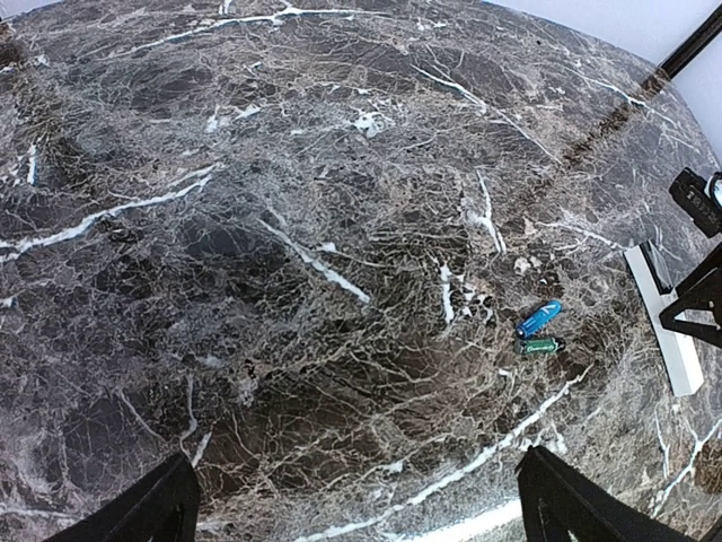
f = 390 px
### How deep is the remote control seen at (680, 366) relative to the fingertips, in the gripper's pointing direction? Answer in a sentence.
Moving straight along its axis, the tool tip reaches the level of the remote control seen at (680, 366) after 5.6in.

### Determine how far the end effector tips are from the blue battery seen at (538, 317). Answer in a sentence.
The separation between the fingertips and the blue battery seen at (538, 317) measures 8.0in.

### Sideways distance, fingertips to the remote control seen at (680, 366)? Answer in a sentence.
For the fingers to line up with the remote control seen at (680, 366), the hand should shift 11.9in right.

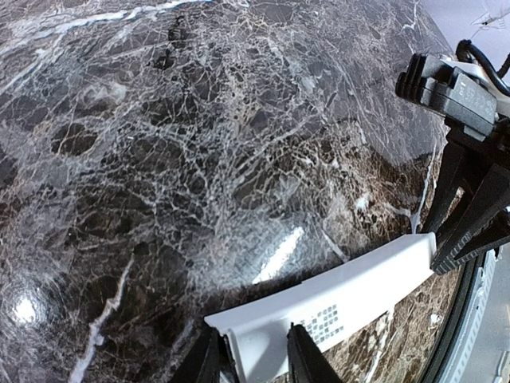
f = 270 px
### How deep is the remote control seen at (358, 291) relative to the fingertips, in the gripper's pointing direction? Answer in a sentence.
Moving straight along its axis, the tool tip reaches the level of the remote control seen at (358, 291) after 0.9in.

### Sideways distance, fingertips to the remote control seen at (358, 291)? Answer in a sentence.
For the fingers to line up with the remote control seen at (358, 291), the hand should shift 1.9in right.

